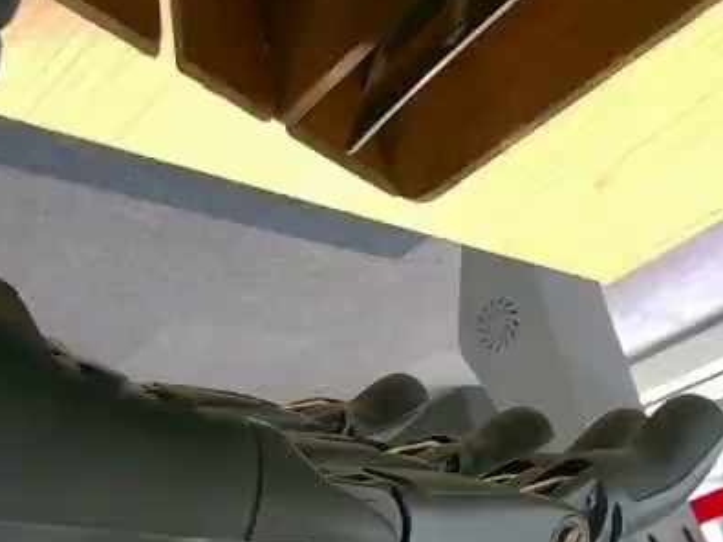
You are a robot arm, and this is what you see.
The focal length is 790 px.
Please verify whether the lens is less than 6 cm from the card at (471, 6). no
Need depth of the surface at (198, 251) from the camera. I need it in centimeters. approximately 216.7 cm
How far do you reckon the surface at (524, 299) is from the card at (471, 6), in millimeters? approximately 1273 mm
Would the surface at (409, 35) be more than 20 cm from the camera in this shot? no
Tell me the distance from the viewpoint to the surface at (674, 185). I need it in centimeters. approximately 48.0 cm
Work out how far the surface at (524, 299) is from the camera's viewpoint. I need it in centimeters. approximately 136.3 cm
